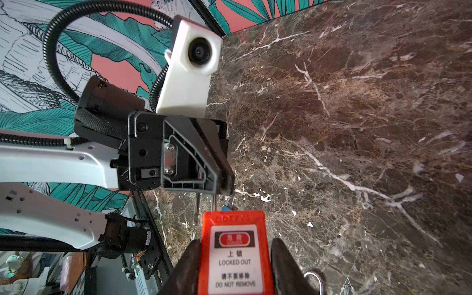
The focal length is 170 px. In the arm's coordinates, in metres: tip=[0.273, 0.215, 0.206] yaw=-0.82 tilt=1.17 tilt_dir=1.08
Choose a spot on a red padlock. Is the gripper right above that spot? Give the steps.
Red padlock: pixel (235, 255)
Spot straight below the gripper: (232, 247)
Gap right in the picture ≈ 0.006 m
Gap up in the picture ≈ -0.004 m
Picture right, in the arm's axes = (cos(yaw), sin(yaw)) = (cos(-0.82), sin(-0.82)) = (0.682, -0.731)
Picture up, in the arm's axes = (-sin(yaw), cos(yaw)) = (0.731, 0.682)
Move = gap right · picture right + gap up · picture up = 0.006 · (0.682, -0.731) + (-0.004) · (0.731, 0.682) = (0.001, -0.007) m
Goal = tip + move = (0.273, 0.215) + (0.001, -0.007) = (0.274, 0.208) m
Length of the move = √(0.001² + (-0.007)²) = 0.007 m
Lined up (within 0.02 m)? 0.007 < 0.02, so yes
